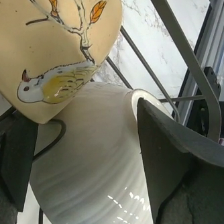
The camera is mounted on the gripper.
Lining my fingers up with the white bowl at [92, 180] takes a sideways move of 3 millimetres right.
